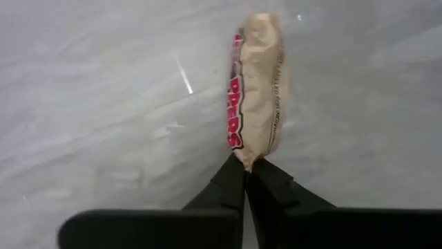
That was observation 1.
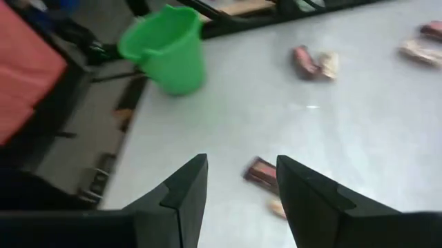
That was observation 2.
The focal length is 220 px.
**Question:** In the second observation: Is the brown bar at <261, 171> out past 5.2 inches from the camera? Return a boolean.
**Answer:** True

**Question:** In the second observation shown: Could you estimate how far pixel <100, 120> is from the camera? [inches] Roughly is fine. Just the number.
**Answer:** 77

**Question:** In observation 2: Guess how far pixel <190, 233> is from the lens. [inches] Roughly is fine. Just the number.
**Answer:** 3

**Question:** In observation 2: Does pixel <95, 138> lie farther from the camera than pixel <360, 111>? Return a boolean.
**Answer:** True

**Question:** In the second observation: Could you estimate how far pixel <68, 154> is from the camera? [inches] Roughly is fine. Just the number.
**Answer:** 72

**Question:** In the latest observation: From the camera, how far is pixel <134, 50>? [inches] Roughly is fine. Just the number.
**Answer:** 18

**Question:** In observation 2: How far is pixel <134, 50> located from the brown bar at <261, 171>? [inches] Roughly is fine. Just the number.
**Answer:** 14

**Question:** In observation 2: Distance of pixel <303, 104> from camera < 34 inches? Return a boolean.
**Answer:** True

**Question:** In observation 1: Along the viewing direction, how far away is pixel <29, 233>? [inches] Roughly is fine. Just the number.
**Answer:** 4

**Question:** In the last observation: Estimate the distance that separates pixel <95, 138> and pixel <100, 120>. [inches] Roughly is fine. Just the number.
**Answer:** 7

